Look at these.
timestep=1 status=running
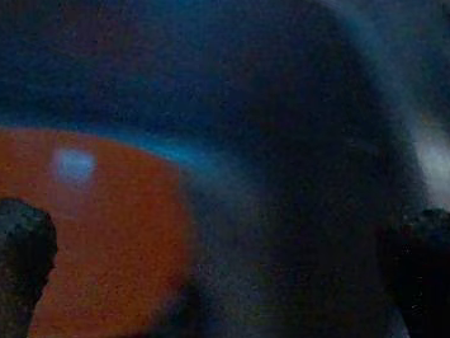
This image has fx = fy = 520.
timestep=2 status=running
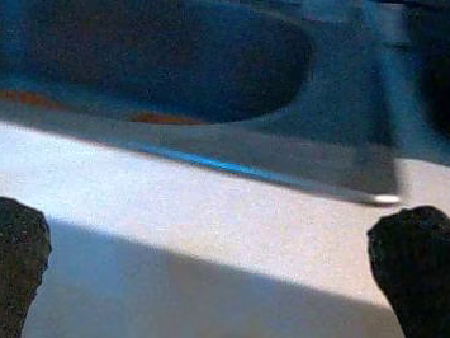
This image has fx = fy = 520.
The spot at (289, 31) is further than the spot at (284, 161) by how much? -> The spot at (289, 31) is farther by 280 millimeters.
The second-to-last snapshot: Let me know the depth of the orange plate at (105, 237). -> That's 340 millimeters.
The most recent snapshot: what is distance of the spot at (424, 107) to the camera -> I'd estimate 305 millimeters.
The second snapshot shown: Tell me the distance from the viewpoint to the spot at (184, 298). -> Maybe 179 millimeters.
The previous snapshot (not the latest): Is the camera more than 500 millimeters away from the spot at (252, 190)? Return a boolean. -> false
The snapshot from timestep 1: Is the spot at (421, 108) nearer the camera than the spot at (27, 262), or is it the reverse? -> Looks like the spot at (27, 262).
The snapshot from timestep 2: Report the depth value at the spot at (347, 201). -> Approximately 214 millimeters.
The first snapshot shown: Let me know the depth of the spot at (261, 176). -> 413 millimeters from the camera.
